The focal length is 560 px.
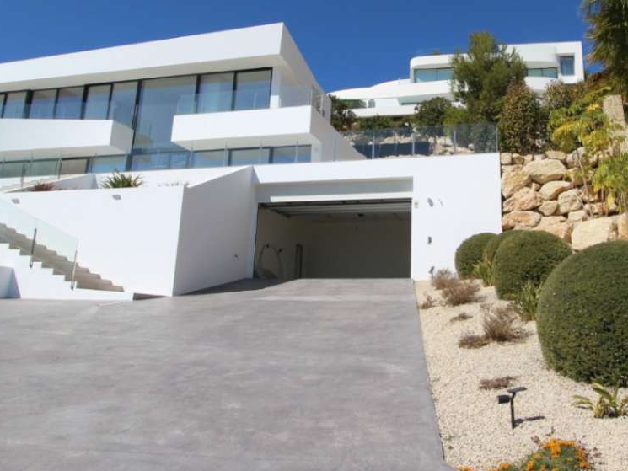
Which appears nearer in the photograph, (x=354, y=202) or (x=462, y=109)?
(x=354, y=202)

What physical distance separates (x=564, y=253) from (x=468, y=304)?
210 cm

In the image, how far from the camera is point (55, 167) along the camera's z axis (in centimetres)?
2200

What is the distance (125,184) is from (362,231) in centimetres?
1112

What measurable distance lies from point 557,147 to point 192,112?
14753mm

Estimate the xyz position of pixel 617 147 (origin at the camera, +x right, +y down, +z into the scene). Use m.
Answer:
(6.66, -1.91, 11.43)

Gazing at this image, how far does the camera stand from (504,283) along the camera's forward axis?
10.1 metres

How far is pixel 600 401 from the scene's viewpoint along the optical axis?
4.55m

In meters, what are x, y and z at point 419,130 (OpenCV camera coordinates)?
(3.71, -3.70, 19.08)

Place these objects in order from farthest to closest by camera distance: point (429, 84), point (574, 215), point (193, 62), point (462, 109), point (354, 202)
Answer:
1. point (429, 84)
2. point (462, 109)
3. point (193, 62)
4. point (354, 202)
5. point (574, 215)

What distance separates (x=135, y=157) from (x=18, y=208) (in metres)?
6.41

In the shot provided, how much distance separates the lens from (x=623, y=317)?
5010 mm

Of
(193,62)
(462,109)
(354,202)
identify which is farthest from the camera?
(462,109)

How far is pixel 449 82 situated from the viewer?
40889 millimetres

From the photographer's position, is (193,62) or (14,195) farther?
(193,62)

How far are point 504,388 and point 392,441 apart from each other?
1651 millimetres

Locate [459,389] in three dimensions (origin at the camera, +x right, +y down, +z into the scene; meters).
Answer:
(1.50, 1.53, 5.78)

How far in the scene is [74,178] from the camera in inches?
867

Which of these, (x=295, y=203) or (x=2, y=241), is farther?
(x=295, y=203)

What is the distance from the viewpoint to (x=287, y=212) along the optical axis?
75.4ft

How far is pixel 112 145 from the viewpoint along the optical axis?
952 inches

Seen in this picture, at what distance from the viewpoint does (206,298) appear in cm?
1483

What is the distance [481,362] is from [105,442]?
400 cm
